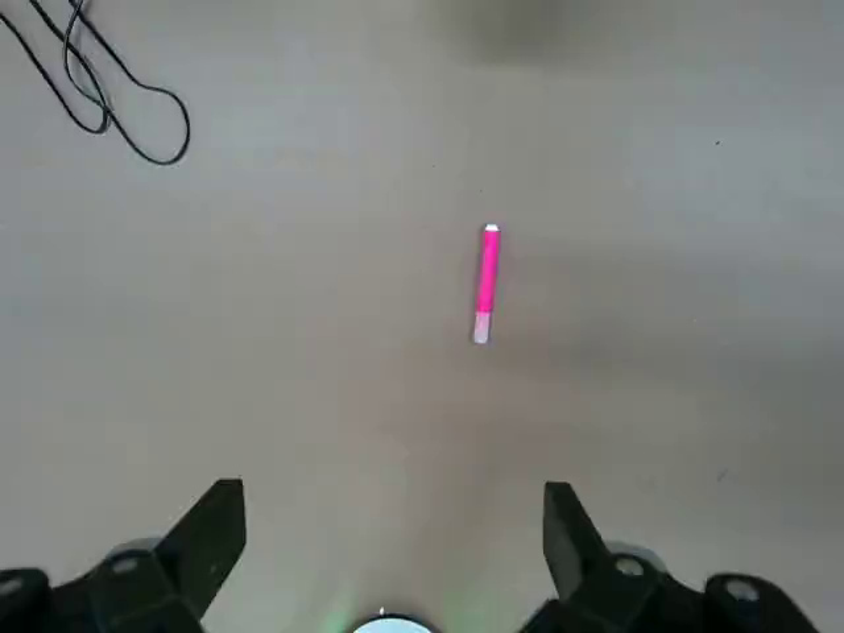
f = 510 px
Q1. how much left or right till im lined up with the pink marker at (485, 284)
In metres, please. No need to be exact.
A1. right by 0.07 m

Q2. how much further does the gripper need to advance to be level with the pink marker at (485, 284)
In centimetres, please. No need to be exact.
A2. about 42 cm

